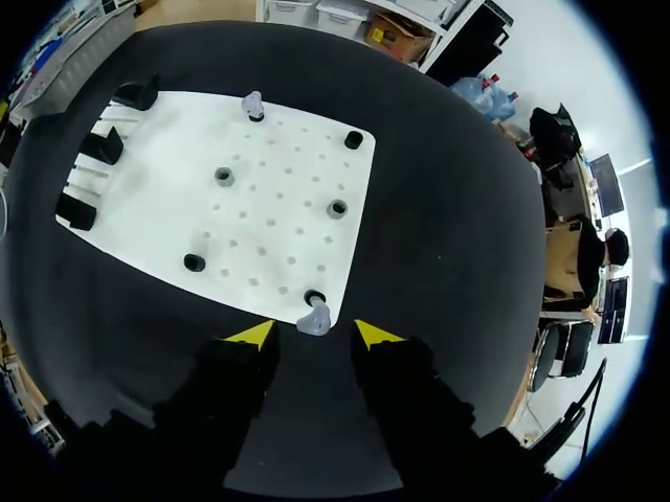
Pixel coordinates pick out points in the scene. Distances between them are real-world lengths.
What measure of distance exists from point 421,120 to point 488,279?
18.6 cm

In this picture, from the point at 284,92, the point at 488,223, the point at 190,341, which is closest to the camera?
the point at 190,341

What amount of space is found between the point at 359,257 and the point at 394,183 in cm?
7.1

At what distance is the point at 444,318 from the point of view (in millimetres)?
168

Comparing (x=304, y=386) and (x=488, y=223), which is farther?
(x=488, y=223)

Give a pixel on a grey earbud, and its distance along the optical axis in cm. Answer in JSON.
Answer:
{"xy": [313, 318], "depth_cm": 10.9}

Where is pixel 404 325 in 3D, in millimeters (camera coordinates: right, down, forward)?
(65, 65, 159)

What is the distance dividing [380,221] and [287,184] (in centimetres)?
7.5

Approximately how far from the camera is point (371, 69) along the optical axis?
0.194 metres

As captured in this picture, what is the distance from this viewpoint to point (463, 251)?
18.1 centimetres

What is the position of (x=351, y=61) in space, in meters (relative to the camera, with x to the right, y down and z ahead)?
(0.034, -0.214, 0.191)

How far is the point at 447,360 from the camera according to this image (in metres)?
0.164

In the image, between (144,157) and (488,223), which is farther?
(488,223)

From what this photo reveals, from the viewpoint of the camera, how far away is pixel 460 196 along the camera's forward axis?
190mm

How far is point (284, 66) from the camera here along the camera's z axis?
0.173 metres

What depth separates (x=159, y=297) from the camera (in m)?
0.124

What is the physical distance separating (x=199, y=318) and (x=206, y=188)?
9.0cm

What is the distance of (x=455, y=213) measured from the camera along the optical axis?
0.608 ft
